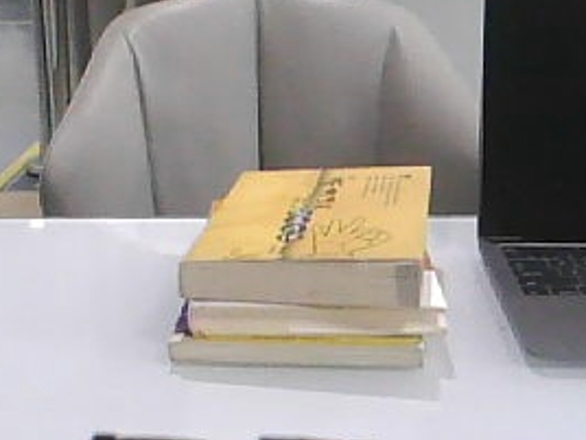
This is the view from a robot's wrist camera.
**Compute the depth of pixel (558, 307) in camera coordinates. Measure in millimeters. Reply in plain English.**
Pixel (558, 307) sits about 711 millimeters away.

**Does pixel (582, 51) or pixel (132, 336) sit farther from the camera? Reply in plain English.**
Pixel (582, 51), by depth.

**What depth does the camera see pixel (127, 114) at in millimeters? Reply in plain English.**
1150 millimeters from the camera.

**Which is at less depth: pixel (176, 95) or pixel (350, 430)? Reply in plain English.**
Should be pixel (350, 430).

**distance camera pixel (335, 340)
Measure in millimeters. Reply in plain English.**
Looks like 641 millimeters.

